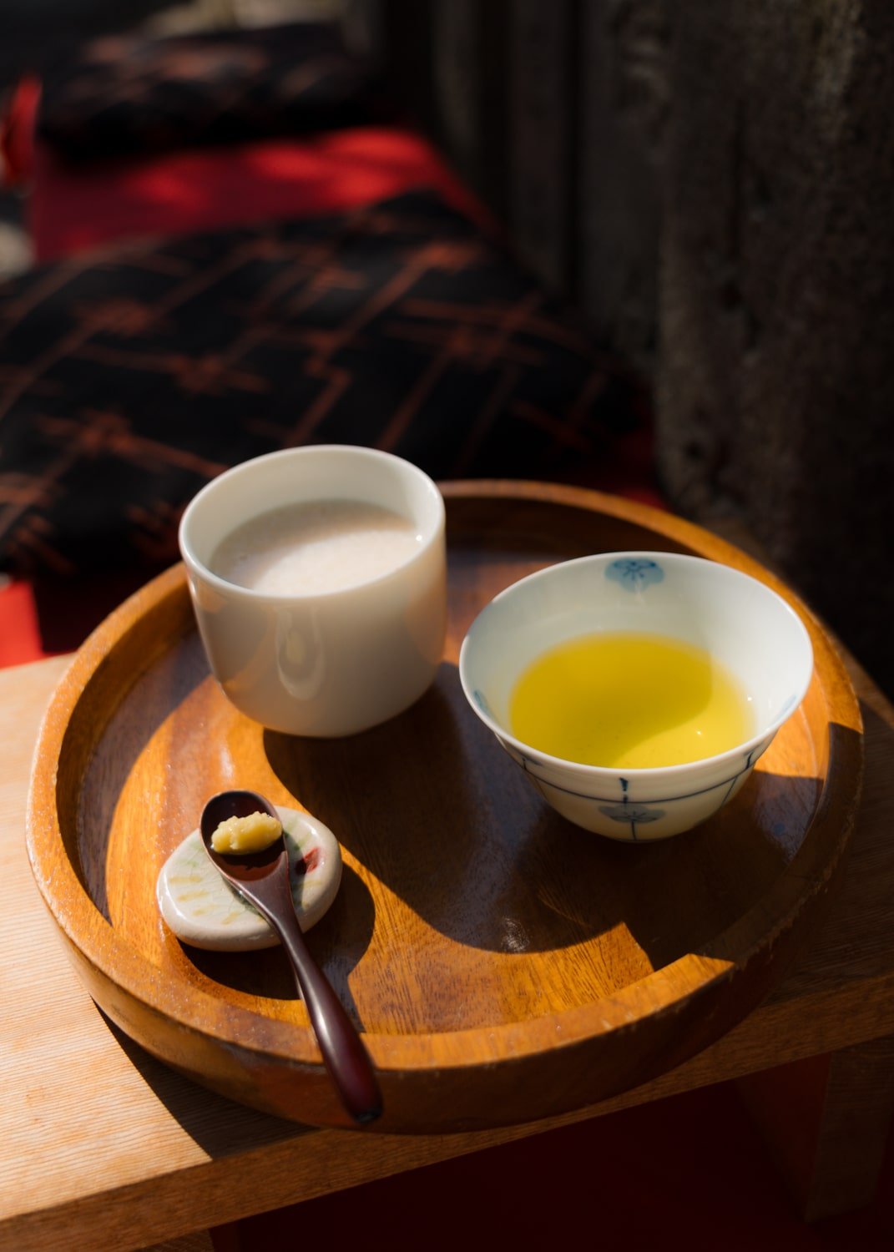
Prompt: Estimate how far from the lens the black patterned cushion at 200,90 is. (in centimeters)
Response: 143.5

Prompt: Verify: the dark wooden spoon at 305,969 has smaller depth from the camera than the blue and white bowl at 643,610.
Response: Yes.

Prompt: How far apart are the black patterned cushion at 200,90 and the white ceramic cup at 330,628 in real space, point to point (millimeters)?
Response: 973

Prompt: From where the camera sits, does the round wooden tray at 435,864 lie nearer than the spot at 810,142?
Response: Yes.

